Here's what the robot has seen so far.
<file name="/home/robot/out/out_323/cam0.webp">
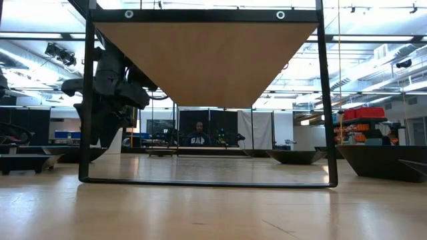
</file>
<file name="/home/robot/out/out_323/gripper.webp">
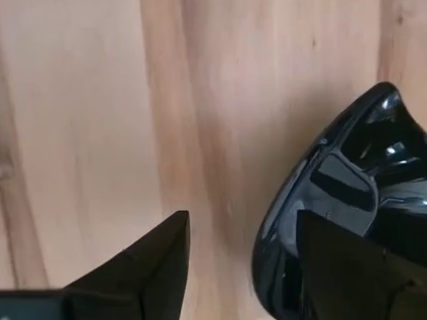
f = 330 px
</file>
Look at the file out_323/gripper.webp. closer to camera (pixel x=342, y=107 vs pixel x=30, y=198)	Pixel x=30, y=198.
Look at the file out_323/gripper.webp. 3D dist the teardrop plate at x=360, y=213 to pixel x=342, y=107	1.7 inches.
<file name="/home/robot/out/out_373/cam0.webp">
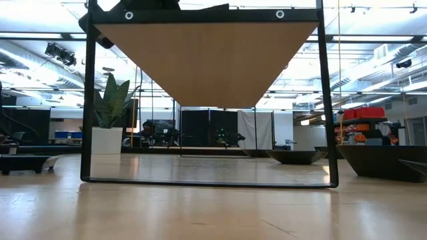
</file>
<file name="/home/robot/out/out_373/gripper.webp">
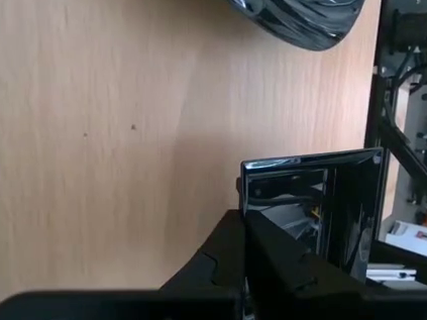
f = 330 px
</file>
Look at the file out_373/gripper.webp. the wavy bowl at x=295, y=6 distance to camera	3.6 inches.
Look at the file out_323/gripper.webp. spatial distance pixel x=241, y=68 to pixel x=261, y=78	0.3 inches.
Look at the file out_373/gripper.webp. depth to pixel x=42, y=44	2.7 inches.
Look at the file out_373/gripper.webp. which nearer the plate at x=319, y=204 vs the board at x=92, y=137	The board.
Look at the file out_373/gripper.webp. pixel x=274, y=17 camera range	3.4 inches.
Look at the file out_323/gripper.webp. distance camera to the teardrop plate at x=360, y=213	4.7 inches.
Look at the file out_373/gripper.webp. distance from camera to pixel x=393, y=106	21.5 inches.
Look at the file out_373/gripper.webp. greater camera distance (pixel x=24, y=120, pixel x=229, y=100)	Pixel x=229, y=100.
